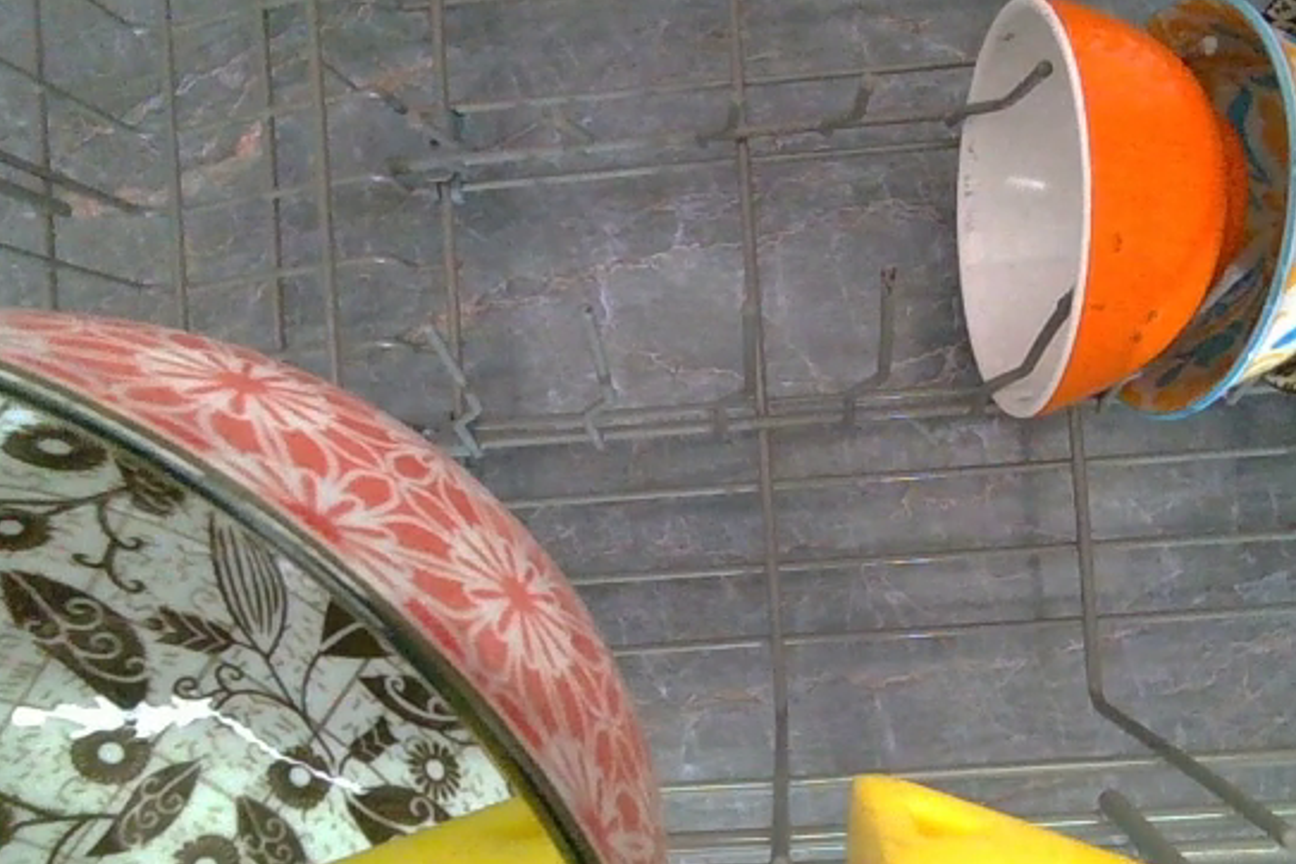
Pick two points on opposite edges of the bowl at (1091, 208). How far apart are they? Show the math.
Physical size ≈ 9.8 cm
Edges: (1093, 10), (1093, 395)
Size in the image = 395 - 10 = 385 px
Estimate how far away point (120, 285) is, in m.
0.38
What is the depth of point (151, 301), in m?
0.38
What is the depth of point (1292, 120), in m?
0.22
